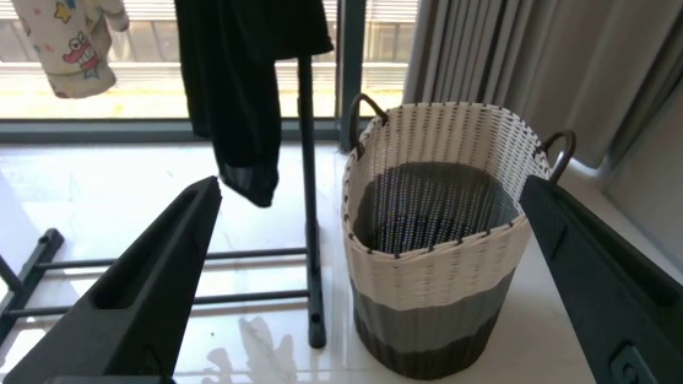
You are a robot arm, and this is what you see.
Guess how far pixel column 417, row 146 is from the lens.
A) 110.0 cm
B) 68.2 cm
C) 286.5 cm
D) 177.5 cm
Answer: A
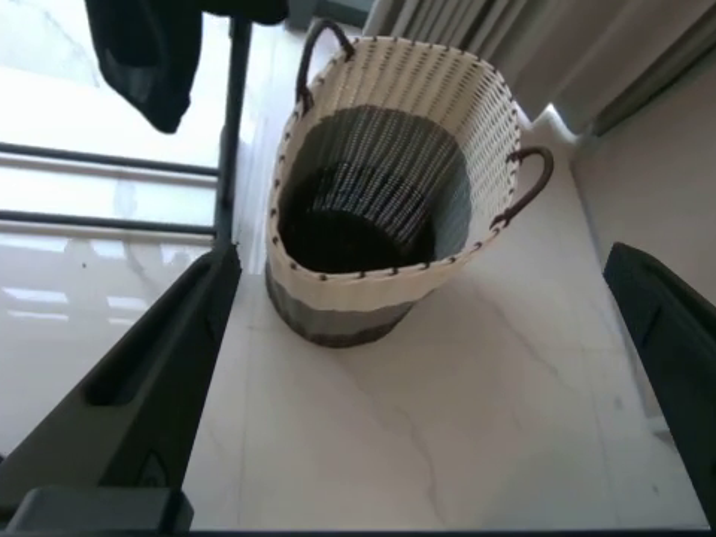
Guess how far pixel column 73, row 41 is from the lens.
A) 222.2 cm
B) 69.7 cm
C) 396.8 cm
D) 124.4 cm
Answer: D
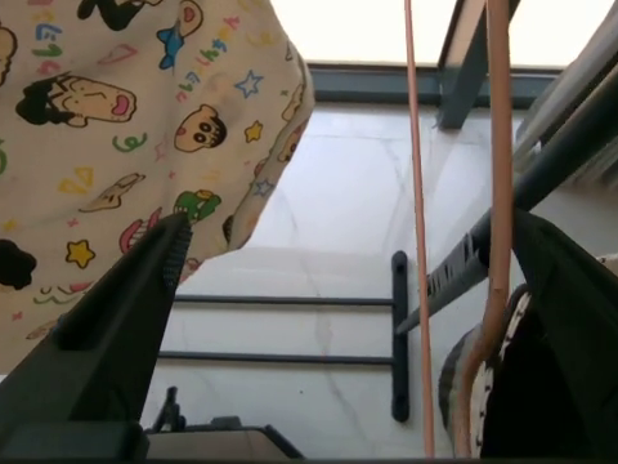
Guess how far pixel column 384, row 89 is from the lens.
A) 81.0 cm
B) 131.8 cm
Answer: B
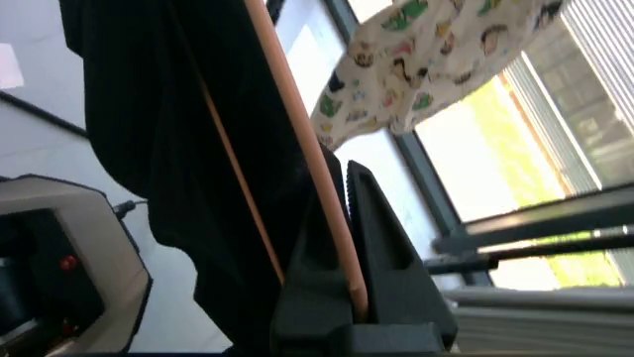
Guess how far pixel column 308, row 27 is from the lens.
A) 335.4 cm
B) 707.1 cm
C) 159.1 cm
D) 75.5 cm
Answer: C
